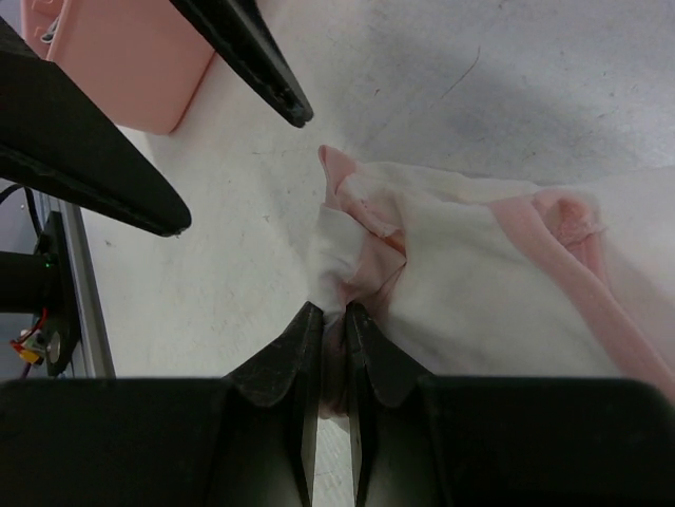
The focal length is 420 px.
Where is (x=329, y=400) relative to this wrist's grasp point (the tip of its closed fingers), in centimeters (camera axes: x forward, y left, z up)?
(-2.2, -0.1, -2.7)

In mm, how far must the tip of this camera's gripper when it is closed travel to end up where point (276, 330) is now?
51

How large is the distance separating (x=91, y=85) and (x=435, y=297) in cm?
23.8

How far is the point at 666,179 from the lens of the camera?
9.8 centimetres

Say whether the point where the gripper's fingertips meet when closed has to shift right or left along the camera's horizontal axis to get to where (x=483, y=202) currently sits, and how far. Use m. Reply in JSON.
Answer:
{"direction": "right", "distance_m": 0.048}

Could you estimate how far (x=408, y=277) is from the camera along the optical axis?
5.46 inches

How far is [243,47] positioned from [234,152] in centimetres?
16.2

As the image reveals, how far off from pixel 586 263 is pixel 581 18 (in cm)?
7.2

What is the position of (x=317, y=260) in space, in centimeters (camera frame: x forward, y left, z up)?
(14.2, 0.6, -0.3)

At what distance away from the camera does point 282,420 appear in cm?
4.8

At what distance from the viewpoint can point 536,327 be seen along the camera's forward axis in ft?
0.35

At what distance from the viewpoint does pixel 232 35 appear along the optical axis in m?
0.08

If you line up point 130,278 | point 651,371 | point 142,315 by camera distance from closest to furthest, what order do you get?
point 651,371 < point 142,315 < point 130,278

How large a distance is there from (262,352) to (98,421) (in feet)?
0.21

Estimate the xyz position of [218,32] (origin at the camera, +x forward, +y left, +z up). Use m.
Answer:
(0.081, 0.023, 0.043)

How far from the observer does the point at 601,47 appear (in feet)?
0.37

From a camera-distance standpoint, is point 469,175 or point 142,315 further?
point 142,315

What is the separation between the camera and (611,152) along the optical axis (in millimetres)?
107

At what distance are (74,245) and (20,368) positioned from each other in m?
0.17

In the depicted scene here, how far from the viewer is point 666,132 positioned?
0.10 metres

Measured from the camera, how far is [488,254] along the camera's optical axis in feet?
0.39

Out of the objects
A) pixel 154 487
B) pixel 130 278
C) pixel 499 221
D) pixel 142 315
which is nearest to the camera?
pixel 154 487

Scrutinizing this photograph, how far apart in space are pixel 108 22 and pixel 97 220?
22.7 centimetres

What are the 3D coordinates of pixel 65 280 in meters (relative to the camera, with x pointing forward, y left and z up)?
(0.415, 0.272, -0.029)

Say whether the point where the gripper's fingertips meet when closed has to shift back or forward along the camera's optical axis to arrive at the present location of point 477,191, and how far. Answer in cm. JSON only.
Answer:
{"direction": "back", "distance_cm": 2.2}

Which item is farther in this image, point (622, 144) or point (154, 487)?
point (622, 144)

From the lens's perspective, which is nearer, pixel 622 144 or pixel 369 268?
pixel 622 144
